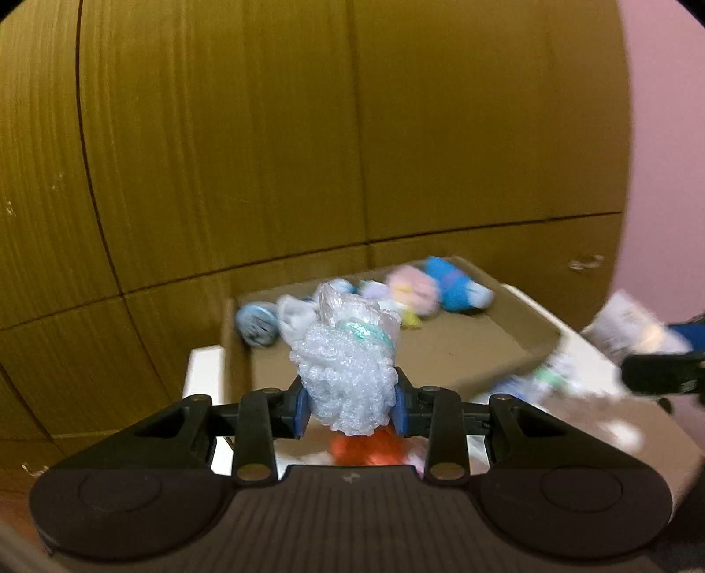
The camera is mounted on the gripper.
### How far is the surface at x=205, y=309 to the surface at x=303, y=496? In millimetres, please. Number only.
344

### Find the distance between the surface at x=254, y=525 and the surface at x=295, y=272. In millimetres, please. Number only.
333

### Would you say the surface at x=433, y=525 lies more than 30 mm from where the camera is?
yes

